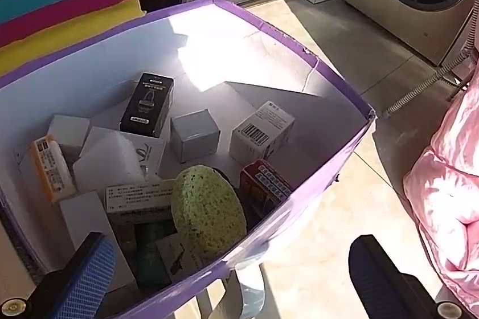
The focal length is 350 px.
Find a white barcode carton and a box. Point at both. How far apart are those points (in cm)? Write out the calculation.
White barcode carton: at (262, 133), depth ≈ 37.4 cm
Box: at (148, 105), depth ≈ 37.9 cm
Gap across the image ≈ 12.8 cm
Depth gap = 37.9 − 37.4 = 0.5 cm
Straight-line distance = √(gap across the image² + depth gap²) = √(12.8² + 0.5²) = 12.8 cm
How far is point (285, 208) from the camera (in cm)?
24.5
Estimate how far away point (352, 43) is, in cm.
141.0
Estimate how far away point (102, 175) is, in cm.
29.6
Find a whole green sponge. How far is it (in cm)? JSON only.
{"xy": [208, 215], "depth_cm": 26.8}
